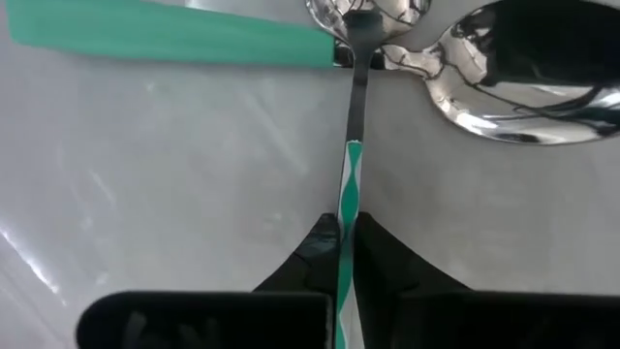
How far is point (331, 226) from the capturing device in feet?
0.300

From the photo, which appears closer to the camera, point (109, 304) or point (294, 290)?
point (109, 304)

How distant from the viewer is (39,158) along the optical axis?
10.8 centimetres

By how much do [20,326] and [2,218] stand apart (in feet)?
0.138

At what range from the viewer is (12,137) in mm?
107

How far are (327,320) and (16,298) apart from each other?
0.138 m

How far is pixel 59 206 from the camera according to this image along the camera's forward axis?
0.364 ft

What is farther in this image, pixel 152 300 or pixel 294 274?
pixel 294 274

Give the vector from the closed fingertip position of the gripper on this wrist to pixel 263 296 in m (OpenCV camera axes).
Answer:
(-0.016, -0.006, -0.074)

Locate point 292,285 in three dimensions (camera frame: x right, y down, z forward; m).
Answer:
(-0.004, 0.021, 0.061)

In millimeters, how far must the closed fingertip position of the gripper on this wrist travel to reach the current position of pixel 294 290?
52

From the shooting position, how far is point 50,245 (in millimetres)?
115

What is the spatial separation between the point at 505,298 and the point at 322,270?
0.038m

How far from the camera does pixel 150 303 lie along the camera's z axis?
0.117 feet

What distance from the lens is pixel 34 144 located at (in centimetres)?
10.7

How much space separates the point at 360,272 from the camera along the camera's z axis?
0.286ft

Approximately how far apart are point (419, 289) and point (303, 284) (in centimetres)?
2.2

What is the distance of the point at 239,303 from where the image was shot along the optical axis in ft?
0.116

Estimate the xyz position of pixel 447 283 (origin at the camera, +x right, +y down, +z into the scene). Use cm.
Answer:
(2.7, 2.1, 6.3)

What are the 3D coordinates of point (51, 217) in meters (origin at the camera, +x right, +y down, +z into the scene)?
(-0.094, 0.015, 0.112)

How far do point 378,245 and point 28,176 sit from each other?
0.122 metres

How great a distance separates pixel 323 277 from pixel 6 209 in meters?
0.123
